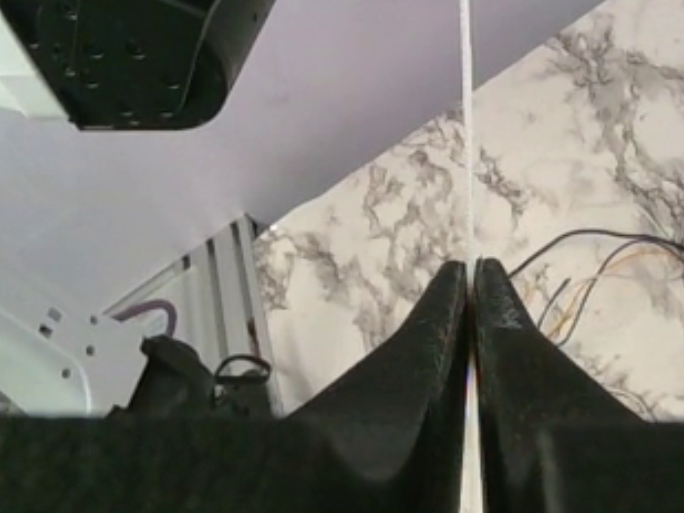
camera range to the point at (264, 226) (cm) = 89
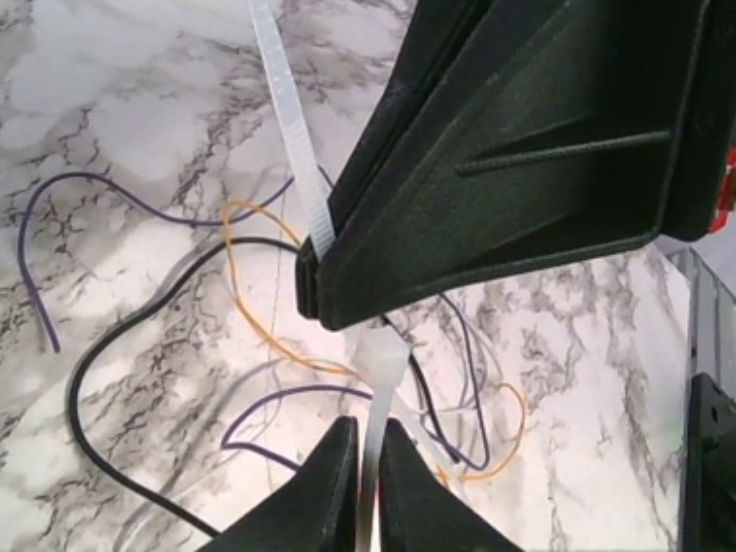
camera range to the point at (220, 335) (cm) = 29
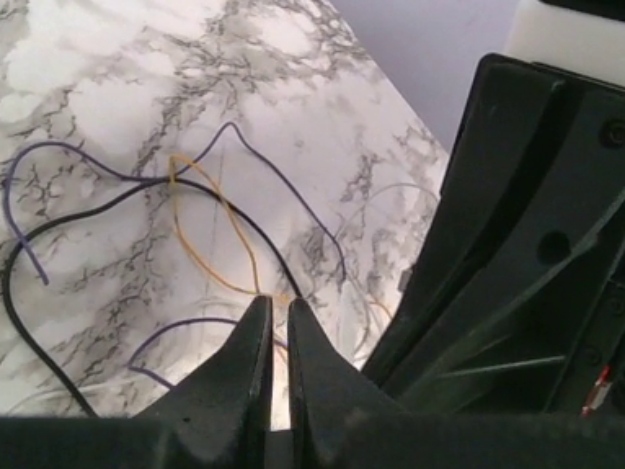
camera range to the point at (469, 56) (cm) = 71
